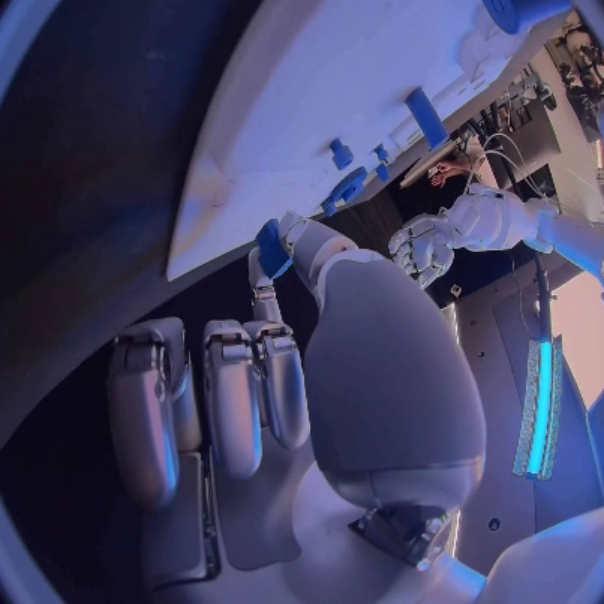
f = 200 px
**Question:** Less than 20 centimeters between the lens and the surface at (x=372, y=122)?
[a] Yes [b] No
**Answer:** a

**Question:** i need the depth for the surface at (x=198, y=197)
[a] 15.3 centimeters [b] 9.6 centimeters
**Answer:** b

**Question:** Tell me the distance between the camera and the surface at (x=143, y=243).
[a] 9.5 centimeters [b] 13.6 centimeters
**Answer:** a

